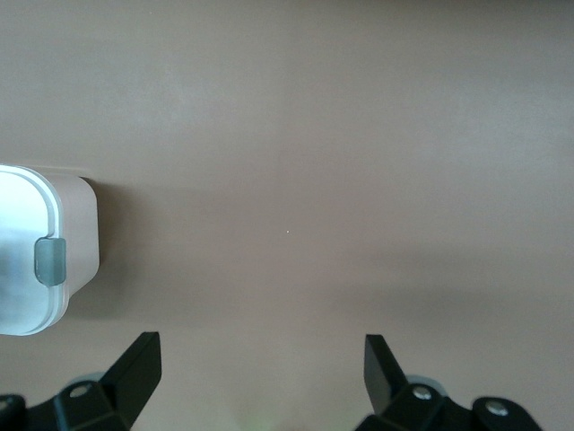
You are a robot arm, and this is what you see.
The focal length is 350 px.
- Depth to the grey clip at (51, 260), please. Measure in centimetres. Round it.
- 46 cm.
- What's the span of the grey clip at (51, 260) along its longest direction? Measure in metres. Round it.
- 0.07 m.
